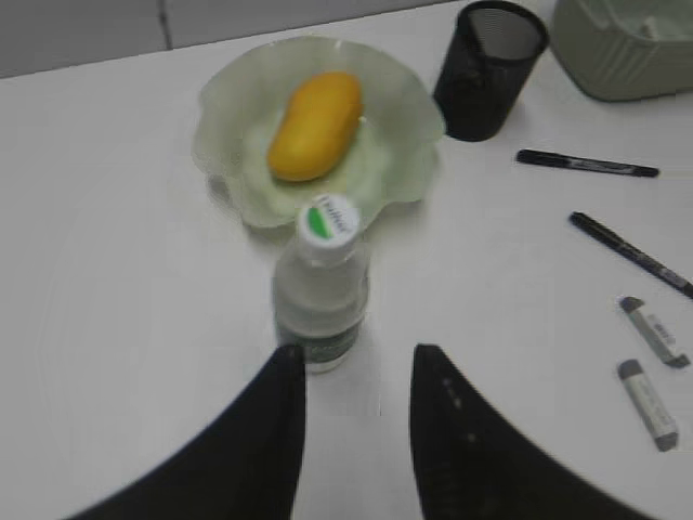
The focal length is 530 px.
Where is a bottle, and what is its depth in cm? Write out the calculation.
Location: (321, 271)
Edges: (272, 283), (368, 283)
Span in the image = 368 - 272 = 96 px
Actual span: about 5.6 cm
Distance = focal length * actual span / span in the image = 530 * 5.6 / 96 = 30.9 cm
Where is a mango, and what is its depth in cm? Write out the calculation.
Location: (314, 135)
Edges: (294, 181), (341, 72)
Span in the image = sqrt((341 - 294)^2 + (181 - 72)^2) = 119 px
Actual span: about 11.0 cm
Distance = focal length * actual span / span in the image = 530 * 11.0 / 119 = 49.0 cm
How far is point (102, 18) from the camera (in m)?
0.504
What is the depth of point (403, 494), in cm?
35.5
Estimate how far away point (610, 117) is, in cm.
55.2
